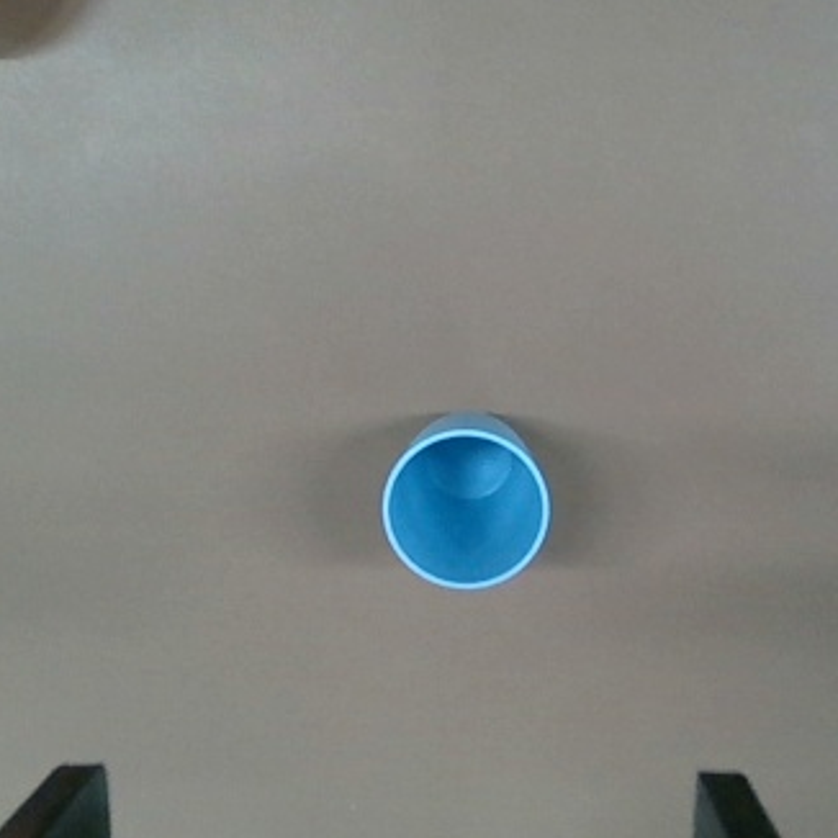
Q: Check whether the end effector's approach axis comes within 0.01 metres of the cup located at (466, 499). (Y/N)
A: N
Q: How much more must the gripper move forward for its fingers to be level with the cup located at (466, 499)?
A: I'd say 411 millimetres.
